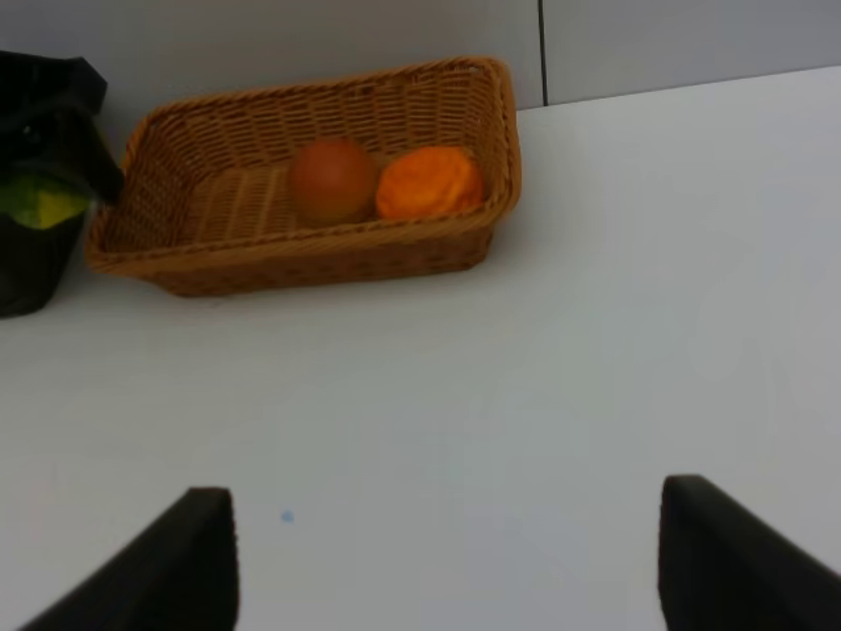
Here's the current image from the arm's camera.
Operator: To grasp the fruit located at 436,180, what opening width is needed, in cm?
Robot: 6.8
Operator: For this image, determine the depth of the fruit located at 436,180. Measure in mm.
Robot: 515
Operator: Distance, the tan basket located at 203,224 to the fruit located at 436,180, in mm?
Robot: 209
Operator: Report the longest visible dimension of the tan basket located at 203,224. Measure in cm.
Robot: 28.1
